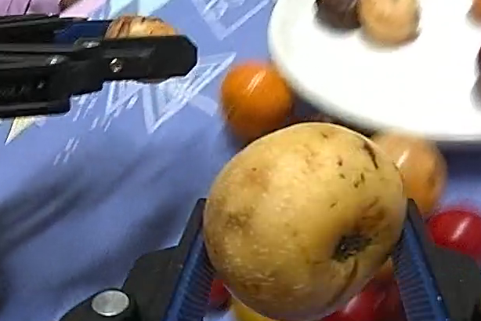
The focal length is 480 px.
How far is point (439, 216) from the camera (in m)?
0.201
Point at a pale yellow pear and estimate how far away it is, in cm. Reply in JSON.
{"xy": [304, 220], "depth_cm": 8.9}
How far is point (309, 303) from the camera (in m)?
0.092
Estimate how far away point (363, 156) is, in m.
0.099
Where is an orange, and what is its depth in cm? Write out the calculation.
Location: (257, 101)
Opposite edges: (221, 113), (286, 82)
Size in pixels = √((286 - 221)² + (113 - 82)²) = 72 px
True size ≈ 4.2 cm
Depth = focal length · true size / size in pixels = 480 · 4.2 / 72 = 28.0 cm
